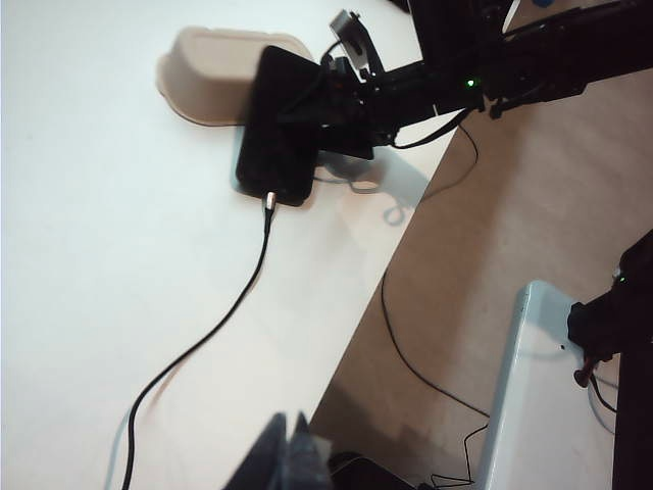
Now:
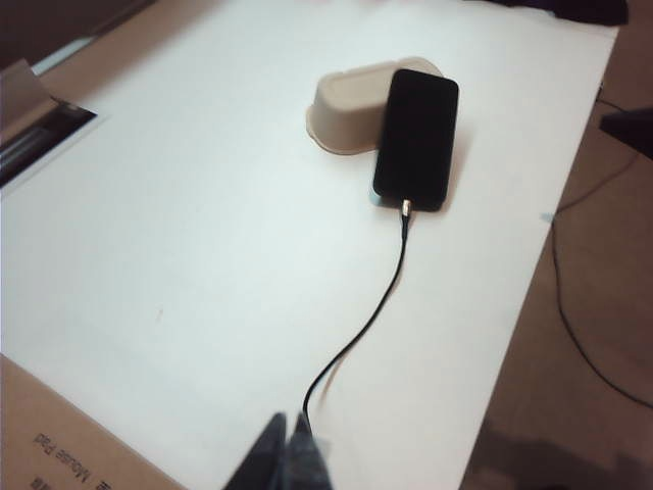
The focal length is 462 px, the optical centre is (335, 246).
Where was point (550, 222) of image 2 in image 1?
[404, 230]
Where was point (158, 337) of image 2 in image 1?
out of view
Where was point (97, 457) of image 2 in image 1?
out of view
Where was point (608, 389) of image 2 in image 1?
[406, 370]
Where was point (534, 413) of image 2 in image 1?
[343, 387]
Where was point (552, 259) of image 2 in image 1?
hidden
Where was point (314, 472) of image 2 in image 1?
on the gripper
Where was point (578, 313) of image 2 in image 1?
[395, 302]
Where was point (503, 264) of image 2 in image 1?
[358, 264]
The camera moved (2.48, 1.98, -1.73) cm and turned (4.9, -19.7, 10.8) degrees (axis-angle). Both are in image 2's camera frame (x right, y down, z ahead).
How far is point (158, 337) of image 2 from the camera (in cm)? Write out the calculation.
Same point in image 1: out of view, so can't triangulate
Estimated depth ≈ 41.8 cm
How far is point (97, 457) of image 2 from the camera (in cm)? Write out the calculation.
Same point in image 1: out of view, so can't triangulate
Estimated depth ≈ 29.6 cm
